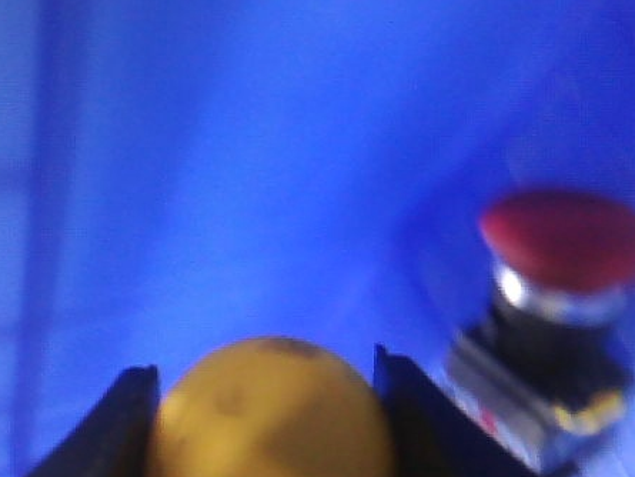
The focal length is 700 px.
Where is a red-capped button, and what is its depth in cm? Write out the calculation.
Location: (577, 242)
Edges: (565, 290), (574, 192)
Span in the image = sqrt((574 - 565)^2 + (290 - 192)^2) = 98 px
Physical span ≈ 2.4 cm
Depth = focal length * physical span / span in the image = 700 * 2.4 / 98 = 17.1 cm
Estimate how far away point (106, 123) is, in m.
0.142
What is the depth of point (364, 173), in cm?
19.8
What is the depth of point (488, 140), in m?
0.203
